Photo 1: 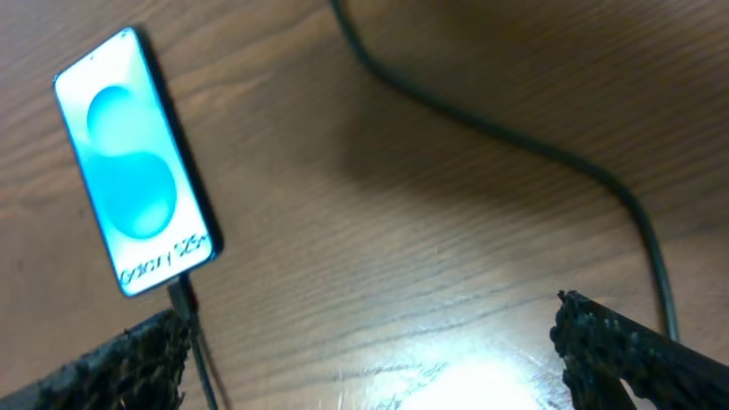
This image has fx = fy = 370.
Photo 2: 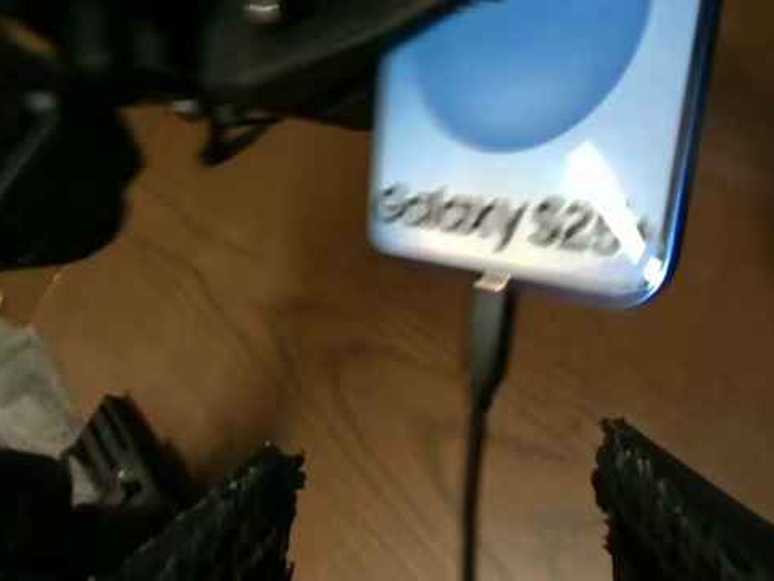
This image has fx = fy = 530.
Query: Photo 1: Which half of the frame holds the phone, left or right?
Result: left
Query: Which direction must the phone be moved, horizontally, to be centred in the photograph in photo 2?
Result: left
